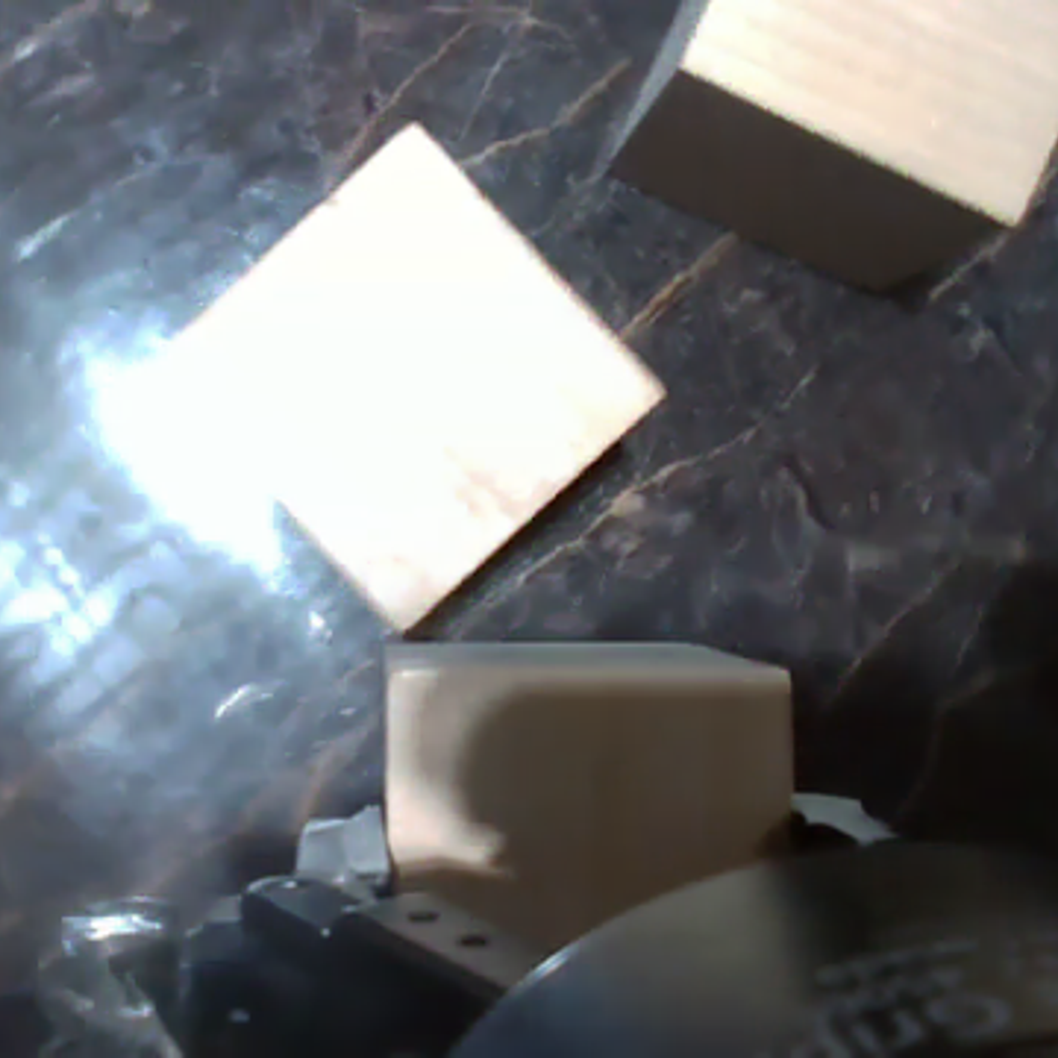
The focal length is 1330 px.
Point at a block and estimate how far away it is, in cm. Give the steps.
Position in the image: (844, 121)
Edges: (615, 144), (1053, 144)
Span in the image = 1053 - 615 = 438 px
Real span ≈ 7.4 cm
Depth = focal length × real span / span in the image = 1330 × 7.4 / 438 = 22.5 cm
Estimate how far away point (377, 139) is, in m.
0.27
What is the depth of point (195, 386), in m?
0.21
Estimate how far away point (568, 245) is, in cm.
27.2
